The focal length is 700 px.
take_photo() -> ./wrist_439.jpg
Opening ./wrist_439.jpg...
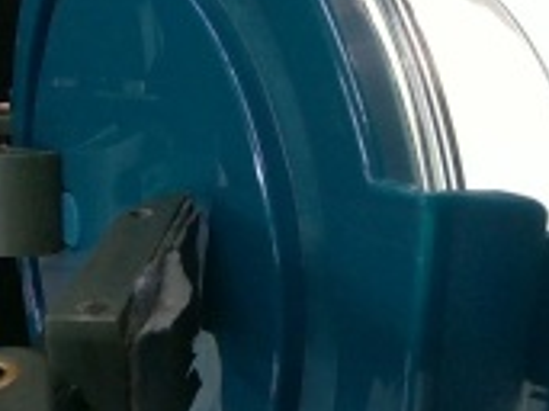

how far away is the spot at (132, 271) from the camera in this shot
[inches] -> I'd estimate 3.1 in.
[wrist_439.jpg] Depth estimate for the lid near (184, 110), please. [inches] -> About 4.2 in from the camera.
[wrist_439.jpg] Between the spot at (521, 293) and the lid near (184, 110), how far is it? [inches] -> Roughly 2.3 in.
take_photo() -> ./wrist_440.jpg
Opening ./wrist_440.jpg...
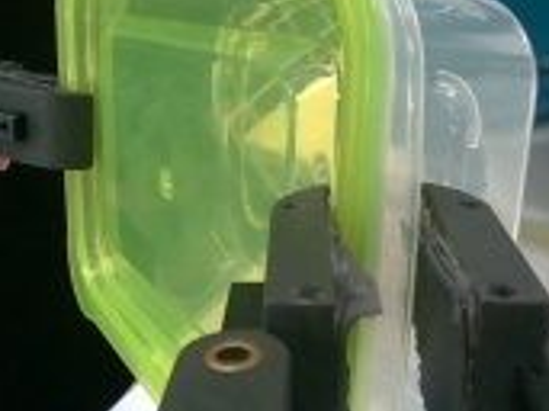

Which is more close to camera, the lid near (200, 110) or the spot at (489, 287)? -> That's the spot at (489, 287).
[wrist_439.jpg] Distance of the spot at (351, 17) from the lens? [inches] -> Depth: 3.1 in.
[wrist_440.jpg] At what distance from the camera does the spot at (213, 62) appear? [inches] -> 7.2 in or so.
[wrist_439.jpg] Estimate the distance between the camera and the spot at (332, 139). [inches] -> That's 3.1 in.
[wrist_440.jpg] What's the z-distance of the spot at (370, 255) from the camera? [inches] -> Close to 3.7 in.
